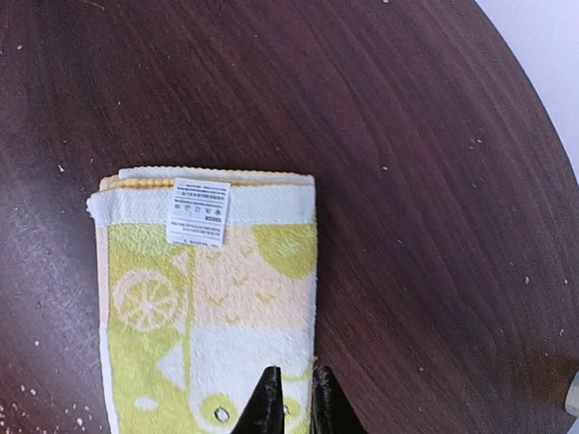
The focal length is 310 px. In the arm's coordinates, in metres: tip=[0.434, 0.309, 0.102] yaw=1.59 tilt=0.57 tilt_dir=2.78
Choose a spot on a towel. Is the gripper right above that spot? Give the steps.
Towel: at (195, 318)
Going straight down, the gripper lands at: (269, 328)
Offset right in the image: about -0.040 m
Offset up in the image: about 0.006 m
Image right, in the arm's axes = (cos(yaw), sin(yaw)) = (cos(1.59), sin(1.59)) = (-0.019, 1.000)
Image up, in the arm's axes = (-sin(yaw), cos(yaw)) = (-1.000, -0.019)
Move = offset right * image right + offset up * image up = -0.040 * (-0.019, 1.000) + 0.006 * (-1.000, -0.019) = (-0.005, -0.040) m
Goal = tip + move = (0.434, 0.309) + (-0.005, -0.040) = (0.429, 0.269) m
Length of the move = sqrt((-0.005)^2 + (-0.040)^2) = 0.040 m
Lined up (within 0.02 m)? 0.040 >= 0.02, so no
